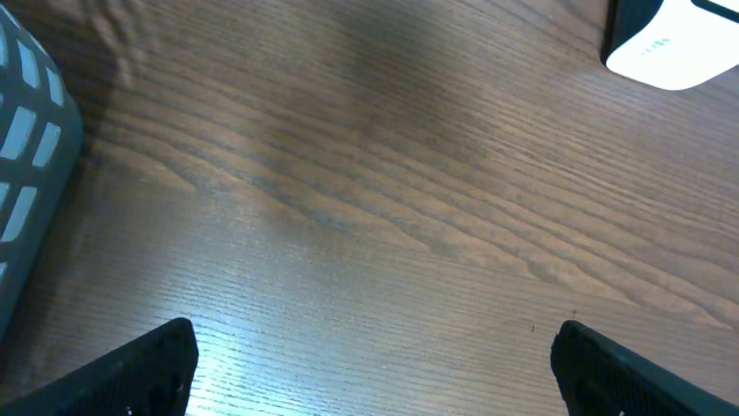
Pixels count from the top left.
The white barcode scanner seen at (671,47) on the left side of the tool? nope
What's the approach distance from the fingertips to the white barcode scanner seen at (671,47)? approximately 23.3 cm
